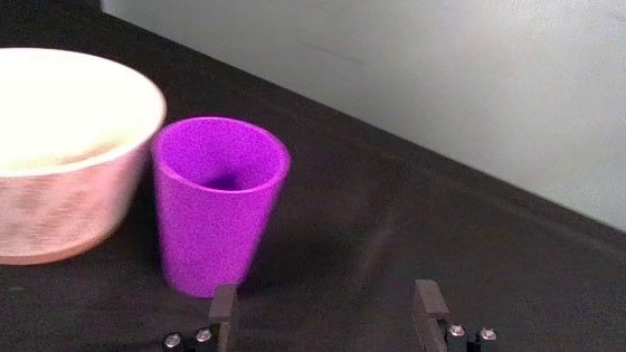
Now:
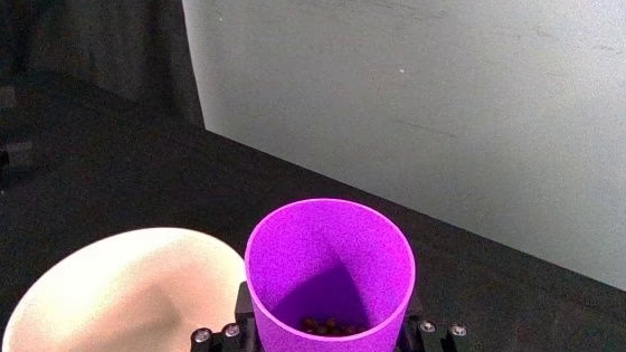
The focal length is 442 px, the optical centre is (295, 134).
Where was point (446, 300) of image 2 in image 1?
[344, 169]
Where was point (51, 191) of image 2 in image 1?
out of view
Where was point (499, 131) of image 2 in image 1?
[400, 60]
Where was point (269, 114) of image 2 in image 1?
[178, 28]
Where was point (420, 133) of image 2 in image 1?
[328, 58]
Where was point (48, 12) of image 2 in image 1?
out of view
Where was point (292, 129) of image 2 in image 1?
[201, 46]
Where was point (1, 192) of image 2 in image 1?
out of view
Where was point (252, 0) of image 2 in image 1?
out of view
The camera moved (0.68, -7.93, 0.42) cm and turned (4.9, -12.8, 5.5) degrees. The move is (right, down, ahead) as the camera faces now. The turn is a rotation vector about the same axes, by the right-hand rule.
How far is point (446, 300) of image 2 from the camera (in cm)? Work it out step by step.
Same point in image 1: (344, 169)
Lens distortion: small
With the camera's turn undone = (344, 169) rotated by (-4.9, 12.8, -5.5) degrees = (455, 200)
Shift in y = 200 - 300 = -100 px
Pixels from centre = 200 - 134 = 66 px
Depth = (focal length × move down - pixels from centre × move ahead) / shift = (442 × (-7.93) - 66 × 0.42) / (-100) = (-3505.06 - 27.72) / (-100) = -3532.78 / (-100) = 35.3 cm
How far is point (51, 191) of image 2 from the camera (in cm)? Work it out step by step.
Same point in image 1: out of view, so can't triangulate
Depth by eye ≈ 47.5 cm
